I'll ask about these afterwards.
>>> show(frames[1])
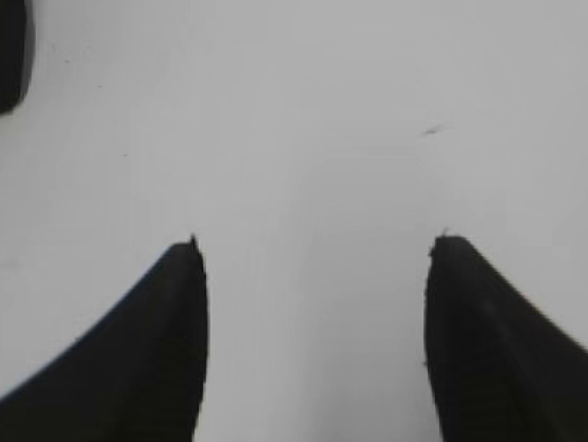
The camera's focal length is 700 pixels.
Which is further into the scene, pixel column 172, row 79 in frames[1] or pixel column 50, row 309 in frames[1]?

Pixel column 172, row 79 in frames[1].

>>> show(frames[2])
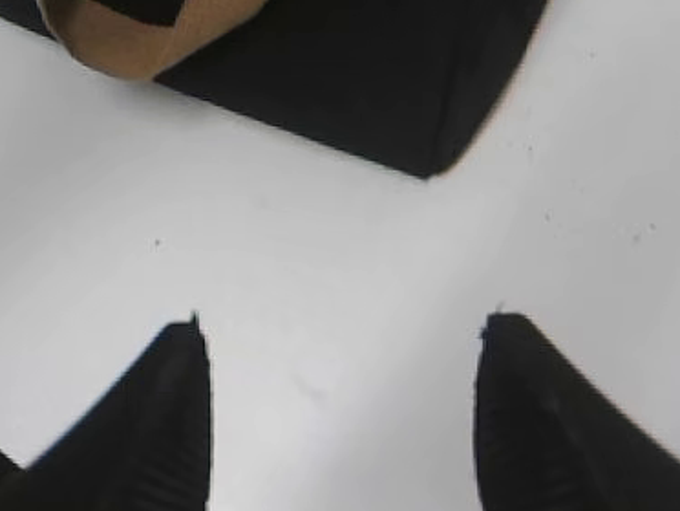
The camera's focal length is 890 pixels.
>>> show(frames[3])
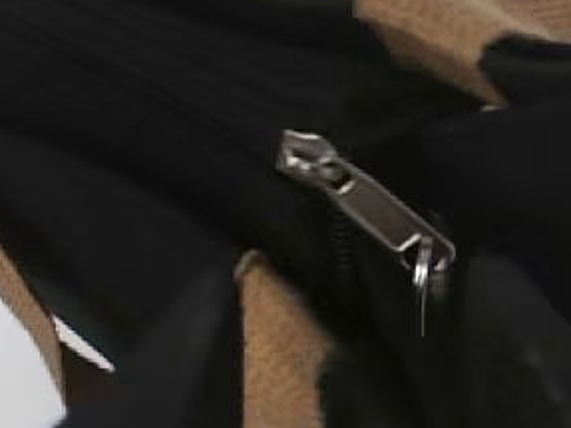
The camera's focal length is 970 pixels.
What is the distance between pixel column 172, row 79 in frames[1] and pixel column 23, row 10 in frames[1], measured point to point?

About 105 mm.

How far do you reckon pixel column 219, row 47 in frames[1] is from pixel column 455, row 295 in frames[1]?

About 340 mm.

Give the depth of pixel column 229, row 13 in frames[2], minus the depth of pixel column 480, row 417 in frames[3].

188 mm.

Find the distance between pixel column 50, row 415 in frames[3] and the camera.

About 402 mm.

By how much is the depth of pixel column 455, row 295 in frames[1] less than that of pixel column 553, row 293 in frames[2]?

245 mm.

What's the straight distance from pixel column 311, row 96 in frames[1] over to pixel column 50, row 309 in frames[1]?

About 174 mm.

